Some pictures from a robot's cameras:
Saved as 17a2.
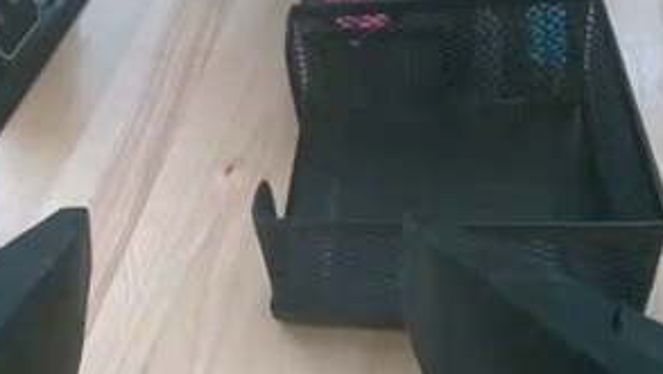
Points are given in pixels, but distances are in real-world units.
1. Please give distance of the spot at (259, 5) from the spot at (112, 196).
Roughly 13 cm in a straight line.
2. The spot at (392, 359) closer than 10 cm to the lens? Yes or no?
no
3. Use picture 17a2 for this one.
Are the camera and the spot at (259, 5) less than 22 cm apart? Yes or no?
no
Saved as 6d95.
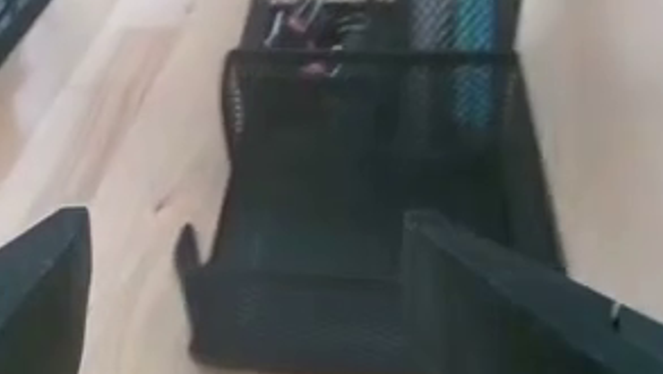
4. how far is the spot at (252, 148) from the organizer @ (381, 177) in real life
Roughly 5 cm.
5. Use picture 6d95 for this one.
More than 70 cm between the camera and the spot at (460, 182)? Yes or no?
no
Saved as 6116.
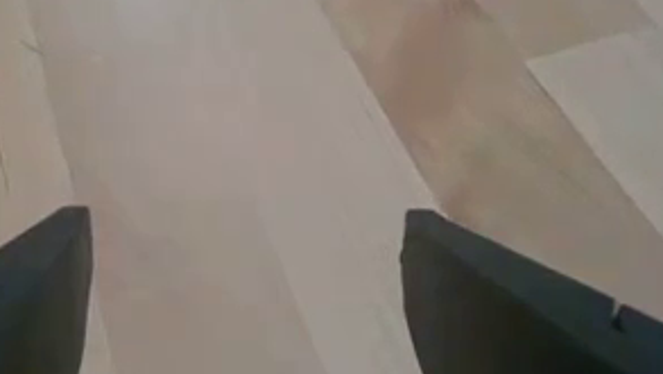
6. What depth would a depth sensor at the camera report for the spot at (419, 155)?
Estimated at 21 cm.
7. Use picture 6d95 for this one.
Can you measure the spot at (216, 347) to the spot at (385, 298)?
About 6 cm apart.
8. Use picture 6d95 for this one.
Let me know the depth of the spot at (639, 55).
I'd say 34 cm.
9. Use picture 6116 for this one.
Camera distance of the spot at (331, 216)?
It's about 20 cm away.
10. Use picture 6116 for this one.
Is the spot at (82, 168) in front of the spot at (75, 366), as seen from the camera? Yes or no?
no
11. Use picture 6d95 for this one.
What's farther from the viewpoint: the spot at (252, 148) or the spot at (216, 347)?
Probably the spot at (252, 148).
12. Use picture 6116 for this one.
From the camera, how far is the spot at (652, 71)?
23 cm, roughly.
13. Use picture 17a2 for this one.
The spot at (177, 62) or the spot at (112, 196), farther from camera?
I think the spot at (177, 62).
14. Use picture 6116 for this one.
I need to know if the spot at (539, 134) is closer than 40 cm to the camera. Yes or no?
yes
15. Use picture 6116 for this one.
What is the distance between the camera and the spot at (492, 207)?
Roughly 20 cm from the viewpoint.
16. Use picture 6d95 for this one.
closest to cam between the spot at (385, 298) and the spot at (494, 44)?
Going with the spot at (385, 298).
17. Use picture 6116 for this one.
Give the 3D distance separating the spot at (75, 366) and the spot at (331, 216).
approx 11 cm
